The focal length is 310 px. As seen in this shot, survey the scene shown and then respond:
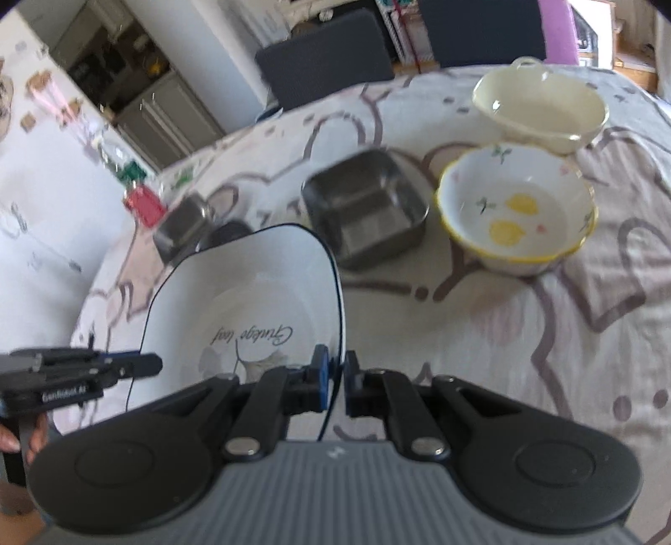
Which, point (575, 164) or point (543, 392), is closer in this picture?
point (543, 392)

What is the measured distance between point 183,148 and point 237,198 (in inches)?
98.86

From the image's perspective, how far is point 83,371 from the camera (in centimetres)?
15.3

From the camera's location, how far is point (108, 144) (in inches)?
19.53

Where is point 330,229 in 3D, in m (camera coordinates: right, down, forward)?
(-0.006, -0.060, 0.336)

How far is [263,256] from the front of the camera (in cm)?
19.8

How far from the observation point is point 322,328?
0.532 ft

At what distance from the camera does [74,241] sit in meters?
0.863

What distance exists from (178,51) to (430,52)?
5.677ft

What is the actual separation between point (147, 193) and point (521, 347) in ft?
2.165

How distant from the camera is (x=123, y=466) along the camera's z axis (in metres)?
0.042

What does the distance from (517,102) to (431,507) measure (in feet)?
1.597

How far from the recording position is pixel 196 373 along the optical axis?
19.9 cm

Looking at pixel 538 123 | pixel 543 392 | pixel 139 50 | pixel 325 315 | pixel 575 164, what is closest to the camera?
pixel 325 315

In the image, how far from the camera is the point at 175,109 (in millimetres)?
2020

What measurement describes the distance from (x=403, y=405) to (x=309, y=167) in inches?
16.58

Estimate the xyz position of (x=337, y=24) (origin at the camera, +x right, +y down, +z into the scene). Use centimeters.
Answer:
(0.6, -75.1, 66.9)

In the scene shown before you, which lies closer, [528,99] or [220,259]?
[220,259]

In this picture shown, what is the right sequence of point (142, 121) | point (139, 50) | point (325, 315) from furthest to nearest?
point (142, 121)
point (139, 50)
point (325, 315)

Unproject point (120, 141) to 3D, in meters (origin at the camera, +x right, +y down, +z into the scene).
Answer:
(-0.960, -0.637, 1.040)

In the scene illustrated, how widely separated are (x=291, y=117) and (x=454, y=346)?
0.544 metres

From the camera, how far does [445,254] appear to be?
0.280 metres

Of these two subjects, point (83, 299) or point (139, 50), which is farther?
point (139, 50)
